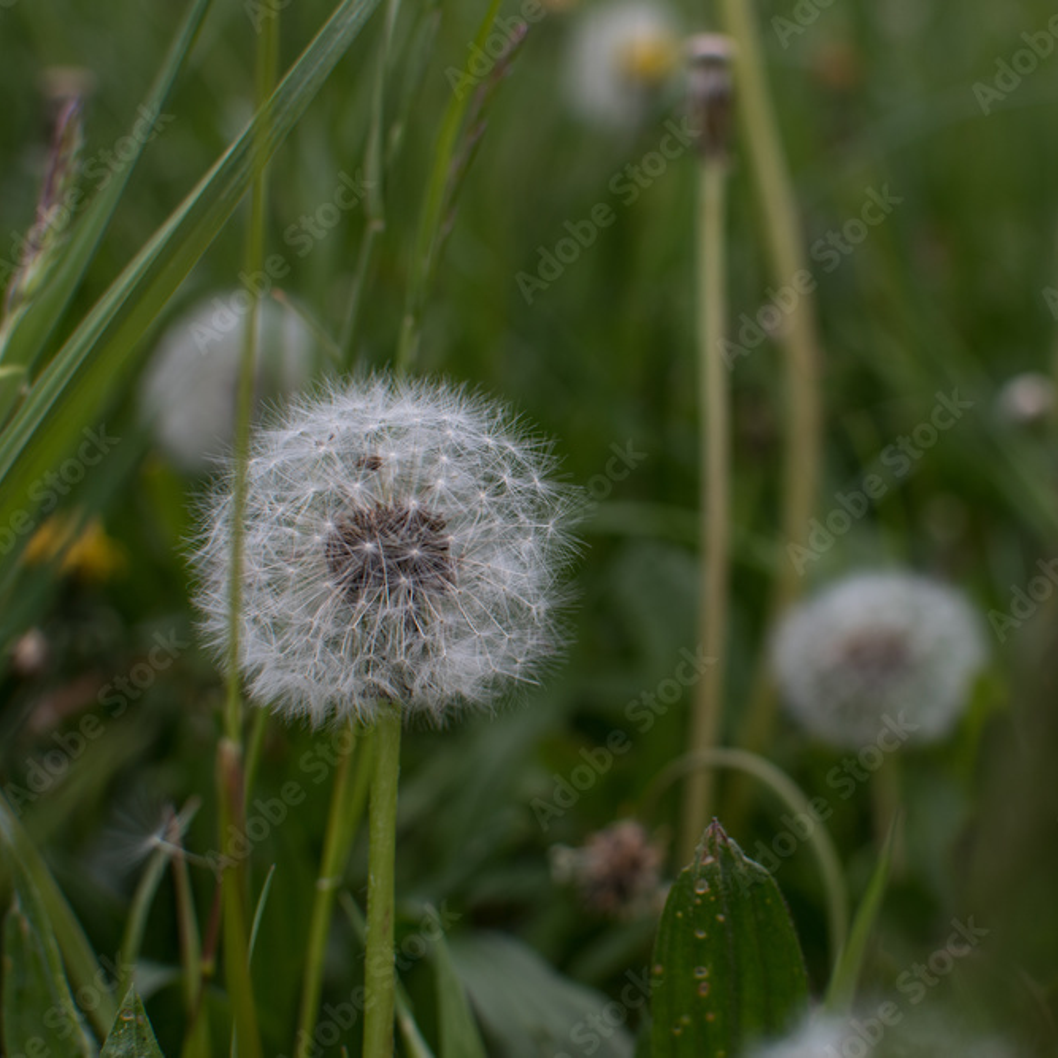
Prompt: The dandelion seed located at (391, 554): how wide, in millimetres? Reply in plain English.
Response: From the image, the width of the dandelion seed located at (391, 554) is estimated at 45mm.

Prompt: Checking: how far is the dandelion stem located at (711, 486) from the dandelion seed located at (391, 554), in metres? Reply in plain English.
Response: The real-world distance between the dandelion stem located at (711, 486) and the dandelion seed located at (391, 554) is approximately 0.110m.

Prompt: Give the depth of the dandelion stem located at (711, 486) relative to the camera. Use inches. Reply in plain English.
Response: The dandelion stem located at (711, 486) is at a depth of 12.7in.

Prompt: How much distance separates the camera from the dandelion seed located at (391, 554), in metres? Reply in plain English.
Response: The distance between the lens and the dandelion seed located at (391, 554) is 0.218m.

